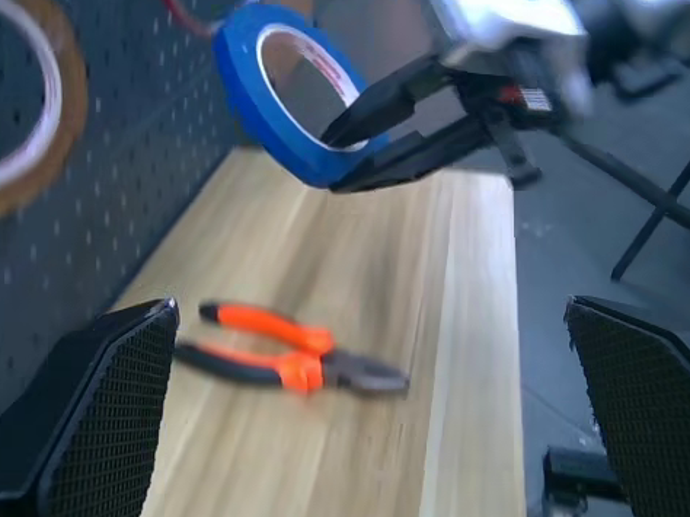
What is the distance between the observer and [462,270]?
1.485 ft

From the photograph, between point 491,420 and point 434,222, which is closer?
point 491,420

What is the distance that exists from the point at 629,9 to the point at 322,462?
0.264 metres

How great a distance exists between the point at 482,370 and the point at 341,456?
0.365 ft

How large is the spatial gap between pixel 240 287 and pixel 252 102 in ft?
0.671

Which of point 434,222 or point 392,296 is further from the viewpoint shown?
point 434,222

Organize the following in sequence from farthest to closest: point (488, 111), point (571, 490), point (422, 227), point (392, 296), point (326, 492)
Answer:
point (571, 490)
point (422, 227)
point (392, 296)
point (326, 492)
point (488, 111)

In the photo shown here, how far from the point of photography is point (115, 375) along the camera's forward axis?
75mm

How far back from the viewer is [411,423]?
34.0 centimetres

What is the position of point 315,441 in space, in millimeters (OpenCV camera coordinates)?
(-17, 105, 328)

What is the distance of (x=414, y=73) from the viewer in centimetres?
26.8

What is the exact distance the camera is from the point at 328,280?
1.438ft

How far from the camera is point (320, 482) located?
0.308 meters

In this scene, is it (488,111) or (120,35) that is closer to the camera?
(488,111)

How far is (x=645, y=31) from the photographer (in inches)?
9.45

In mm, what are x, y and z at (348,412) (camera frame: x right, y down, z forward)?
(2, 93, 344)

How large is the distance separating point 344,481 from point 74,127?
0.223m

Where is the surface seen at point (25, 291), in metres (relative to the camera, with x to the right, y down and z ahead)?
(-0.183, 0.019, 0.321)

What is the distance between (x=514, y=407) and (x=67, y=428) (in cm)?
32.6

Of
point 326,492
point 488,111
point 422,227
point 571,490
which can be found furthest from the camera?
point 571,490

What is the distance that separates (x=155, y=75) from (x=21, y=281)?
0.631 ft

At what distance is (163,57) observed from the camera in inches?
17.26

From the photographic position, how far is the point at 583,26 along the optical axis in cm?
24.1
